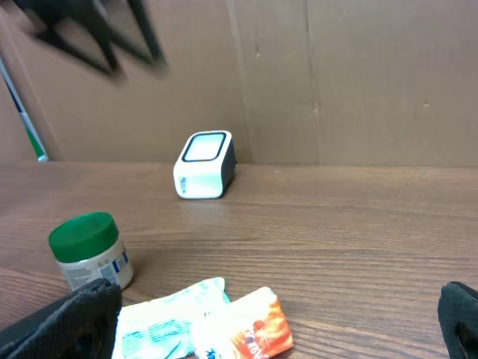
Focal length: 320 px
1. Work out how much the end effector should move sideways and vertically to point at the orange packet near 243,332.
a) right: 3.6 centimeters, then up: 15.8 centimeters
b) left: 3.6 centimeters, then down: 15.8 centimeters
c) right: 3.6 centimeters, then down: 15.8 centimeters
d) left: 3.6 centimeters, then up: 15.8 centimeters
b) left: 3.6 centimeters, then down: 15.8 centimeters
2. Along the line the hand is pointing, how far ahead of the fingertips does the orange packet near 243,332 lie?
a) 11.9 centimeters
b) 7.1 centimeters
a) 11.9 centimeters
3. How far to go forward till I'm level with the jar near 86,243?
a) 20.5 centimeters
b) 30.4 centimeters
a) 20.5 centimeters
